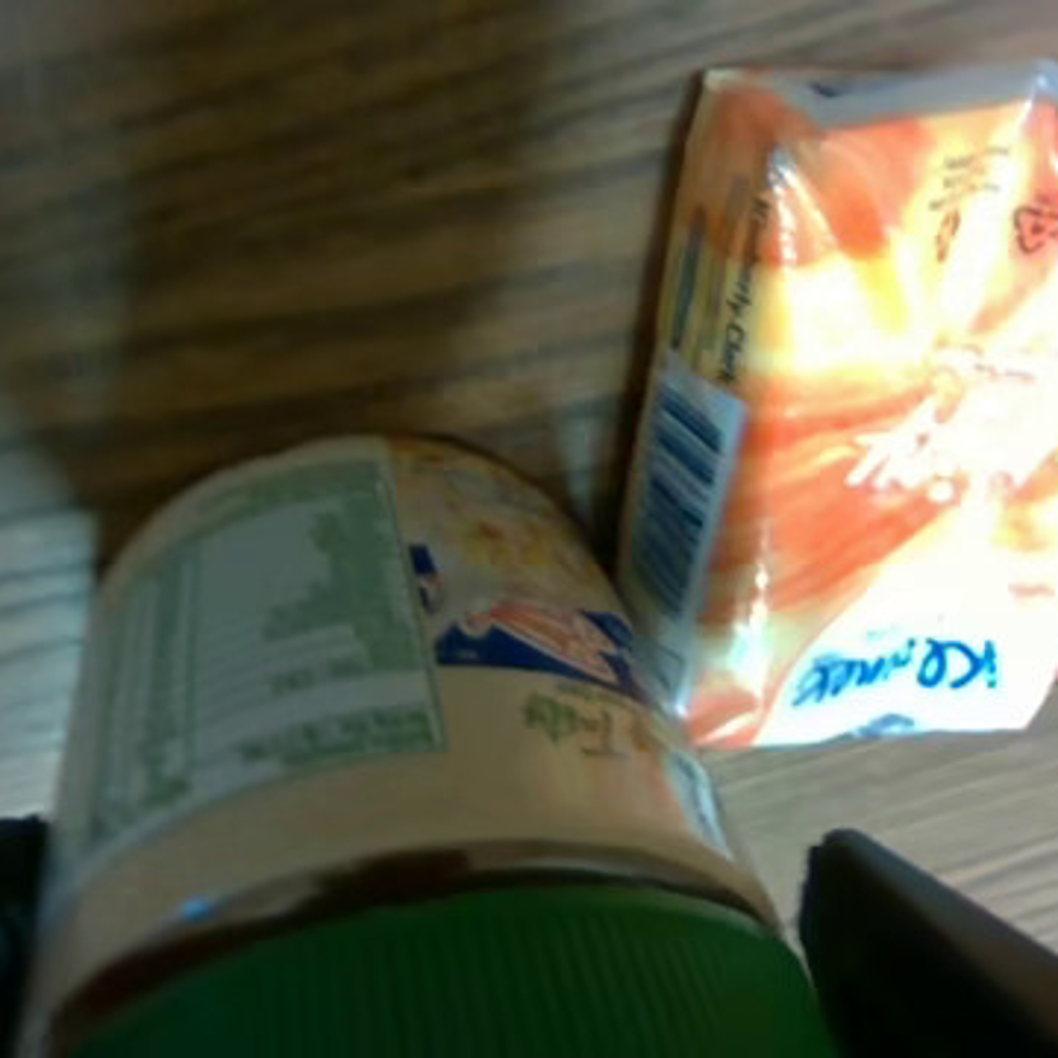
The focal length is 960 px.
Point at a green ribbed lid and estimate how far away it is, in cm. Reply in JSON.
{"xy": [583, 971], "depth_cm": 6.2}
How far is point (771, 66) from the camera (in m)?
0.096
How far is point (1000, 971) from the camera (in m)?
0.064
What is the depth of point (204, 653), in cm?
8.7
